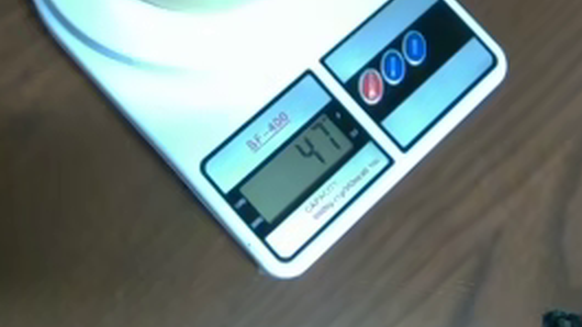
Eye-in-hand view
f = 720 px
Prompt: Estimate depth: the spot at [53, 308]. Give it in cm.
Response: Approximately 29.0 cm.

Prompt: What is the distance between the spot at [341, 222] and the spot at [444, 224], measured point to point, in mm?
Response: I'd say 51 mm.

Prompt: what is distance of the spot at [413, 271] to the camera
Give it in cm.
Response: Depth: 32.0 cm.

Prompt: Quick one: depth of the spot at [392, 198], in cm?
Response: About 32.7 cm from the camera.

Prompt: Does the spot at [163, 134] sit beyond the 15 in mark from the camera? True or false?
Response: False.

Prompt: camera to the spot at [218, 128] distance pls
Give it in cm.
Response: 30.2 cm from the camera.

